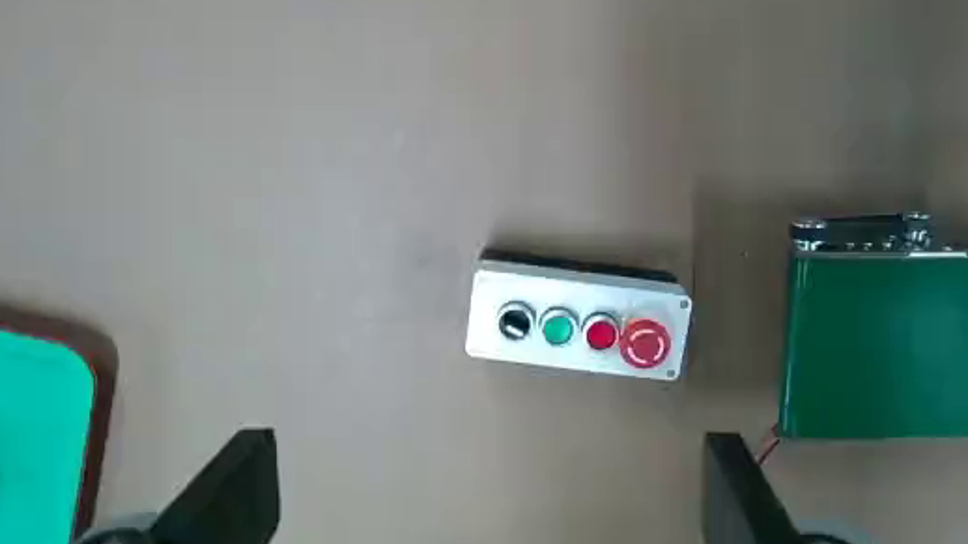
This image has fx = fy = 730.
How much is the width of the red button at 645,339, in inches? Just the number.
1.4
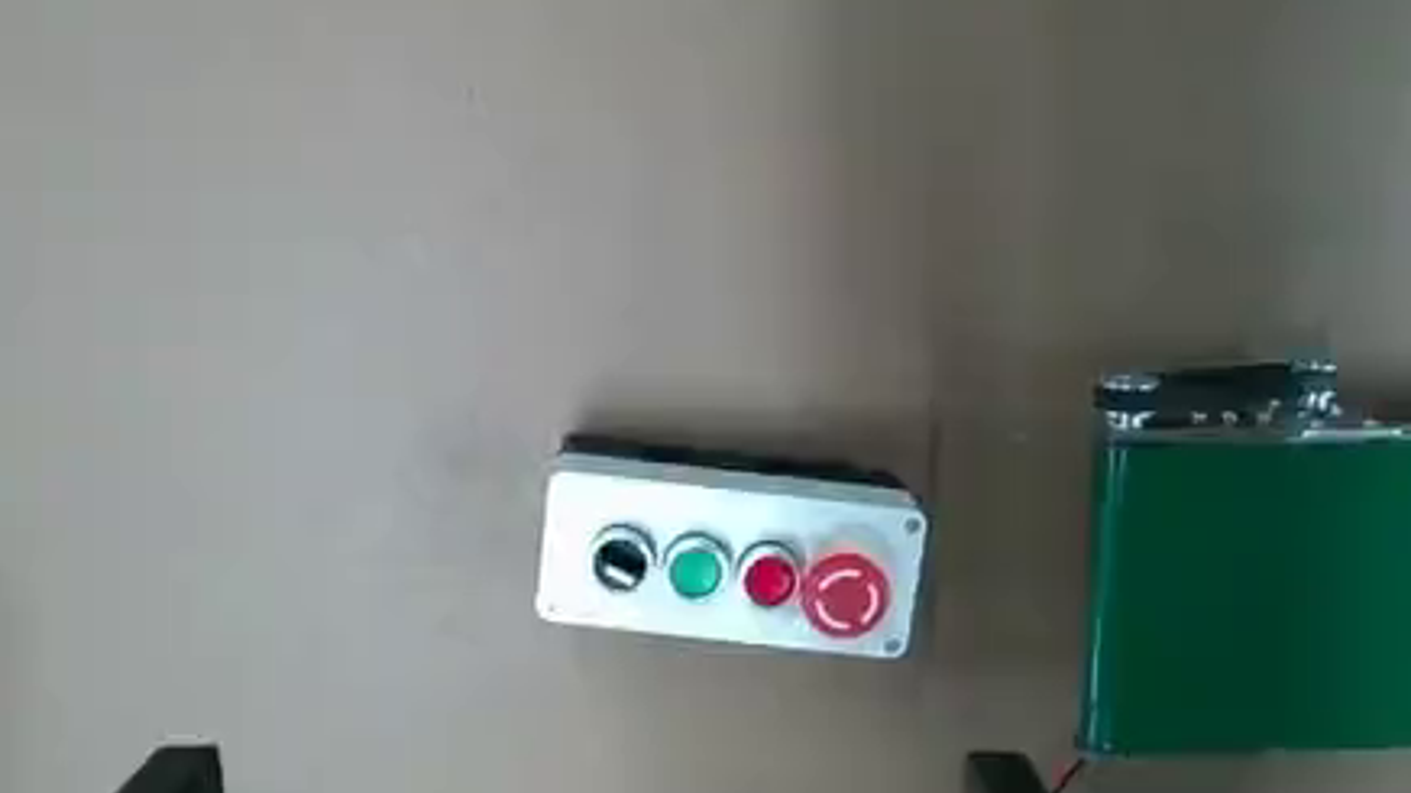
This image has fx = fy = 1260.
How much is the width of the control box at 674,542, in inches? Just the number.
3.2
